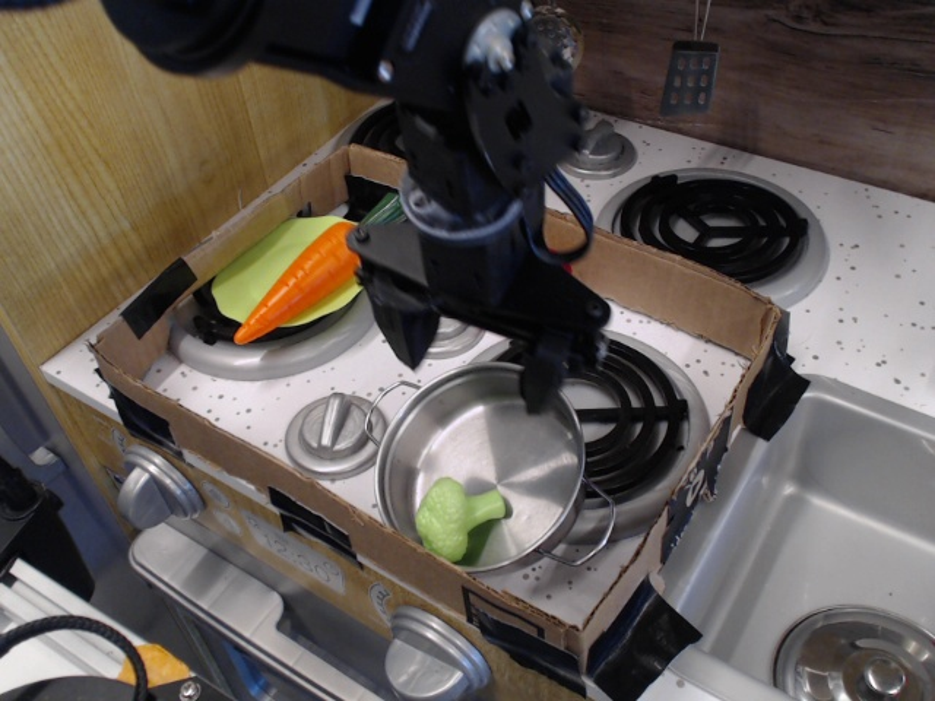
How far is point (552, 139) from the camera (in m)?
0.257
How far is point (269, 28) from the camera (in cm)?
15.7
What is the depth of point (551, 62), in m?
0.257
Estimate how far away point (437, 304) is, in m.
0.337
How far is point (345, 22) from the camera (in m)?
0.186
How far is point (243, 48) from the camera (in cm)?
15.7
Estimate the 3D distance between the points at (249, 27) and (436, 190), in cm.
11.9
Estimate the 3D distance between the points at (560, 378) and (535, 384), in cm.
1.2
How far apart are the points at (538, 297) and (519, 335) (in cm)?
2.3
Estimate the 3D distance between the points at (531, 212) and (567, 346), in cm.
4.9
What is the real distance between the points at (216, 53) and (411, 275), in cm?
15.8
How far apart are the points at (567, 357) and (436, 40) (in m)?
0.149
